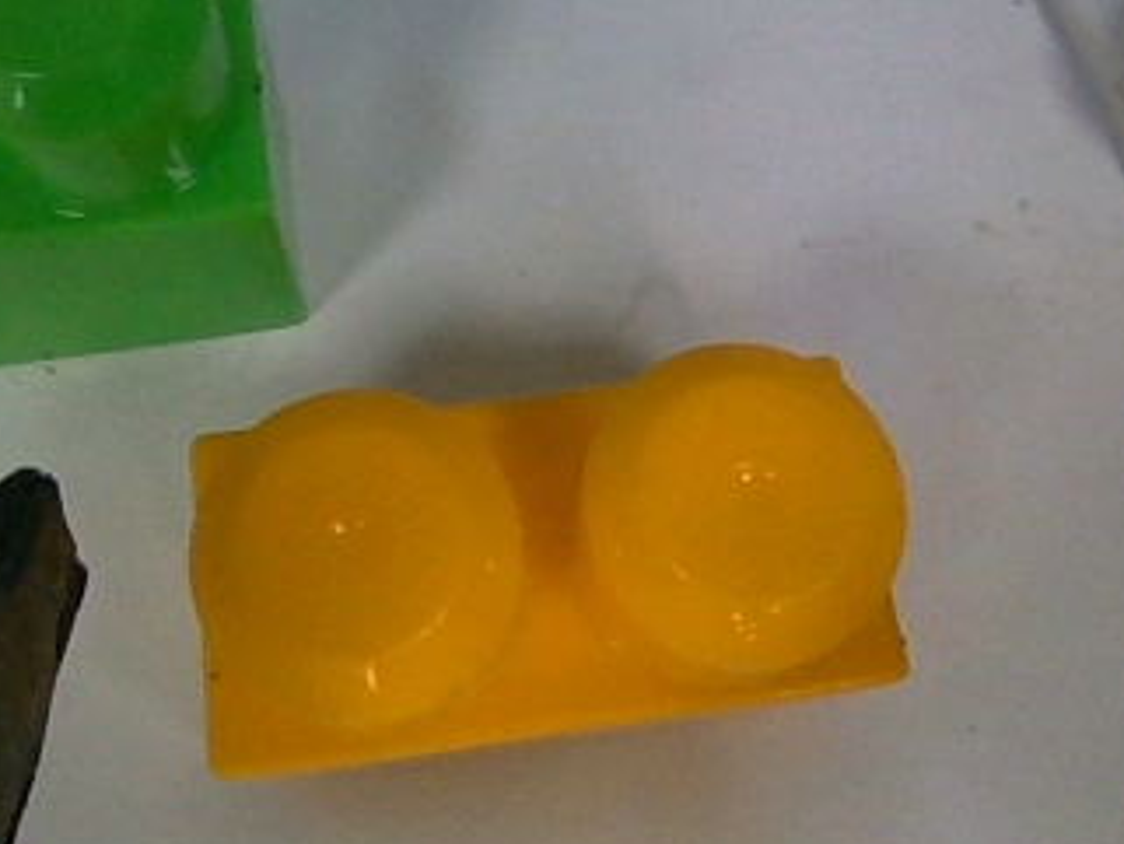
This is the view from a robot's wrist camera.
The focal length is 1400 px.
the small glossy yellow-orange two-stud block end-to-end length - 57 millimetres
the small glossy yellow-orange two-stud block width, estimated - 30 millimetres
